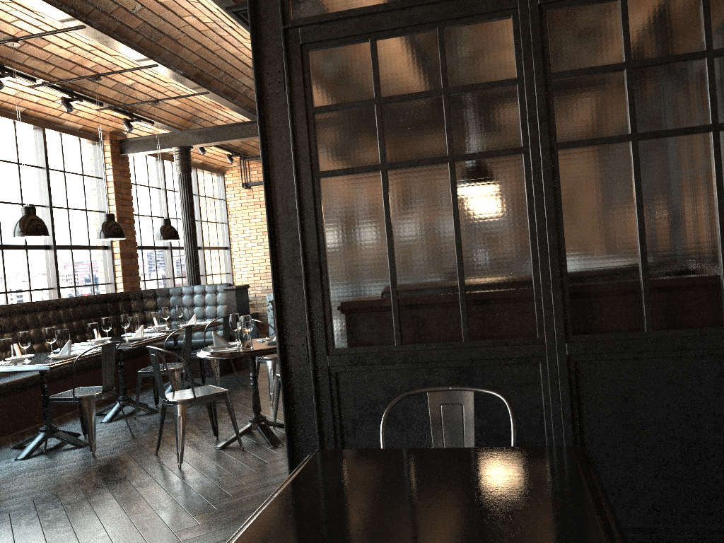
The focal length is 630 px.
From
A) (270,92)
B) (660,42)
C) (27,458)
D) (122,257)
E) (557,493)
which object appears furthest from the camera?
(122,257)

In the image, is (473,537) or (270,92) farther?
(270,92)

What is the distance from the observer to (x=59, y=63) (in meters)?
6.39

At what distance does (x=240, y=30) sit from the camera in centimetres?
588

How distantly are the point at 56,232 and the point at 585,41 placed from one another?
7.59 m

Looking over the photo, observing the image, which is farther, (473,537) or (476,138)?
(476,138)

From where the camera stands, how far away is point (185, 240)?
926cm

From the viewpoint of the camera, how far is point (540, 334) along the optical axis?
2743 mm

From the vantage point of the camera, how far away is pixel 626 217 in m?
2.66

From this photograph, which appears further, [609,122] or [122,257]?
[122,257]

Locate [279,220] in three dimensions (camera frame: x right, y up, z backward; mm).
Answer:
(-394, 245, -3001)

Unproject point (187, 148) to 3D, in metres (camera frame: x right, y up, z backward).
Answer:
(-2.58, 1.82, -9.23)

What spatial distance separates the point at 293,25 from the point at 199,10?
3086mm

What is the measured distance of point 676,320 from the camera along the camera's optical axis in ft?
8.64

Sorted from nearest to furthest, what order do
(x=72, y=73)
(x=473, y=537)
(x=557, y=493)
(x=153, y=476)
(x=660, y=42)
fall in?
(x=473, y=537) → (x=557, y=493) → (x=660, y=42) → (x=153, y=476) → (x=72, y=73)

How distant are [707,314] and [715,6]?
126cm

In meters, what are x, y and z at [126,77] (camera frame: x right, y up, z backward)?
(-2.71, 2.24, -7.22)

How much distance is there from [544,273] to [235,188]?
11332 mm

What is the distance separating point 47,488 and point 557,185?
149 inches

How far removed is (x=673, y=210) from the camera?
2.62 metres

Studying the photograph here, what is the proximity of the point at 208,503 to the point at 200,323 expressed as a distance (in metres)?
3.92

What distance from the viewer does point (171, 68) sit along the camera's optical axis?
647 cm

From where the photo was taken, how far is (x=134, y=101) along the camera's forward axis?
25.7 feet
